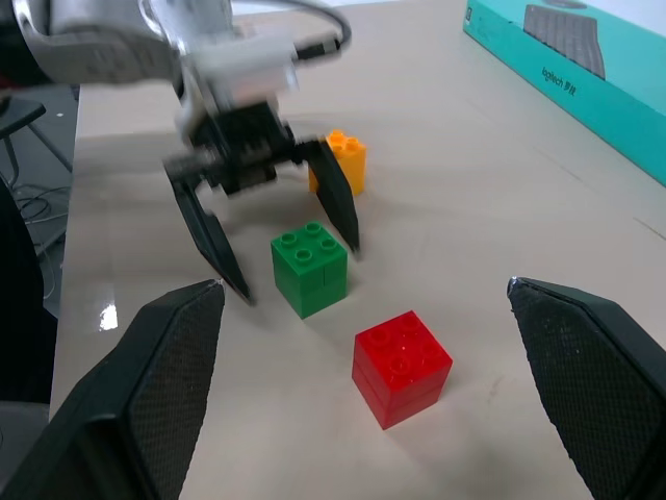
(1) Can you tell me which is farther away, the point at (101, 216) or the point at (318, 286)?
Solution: It's the point at (101, 216).
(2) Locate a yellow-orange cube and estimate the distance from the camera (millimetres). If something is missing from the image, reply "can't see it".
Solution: (340, 158), 271 mm
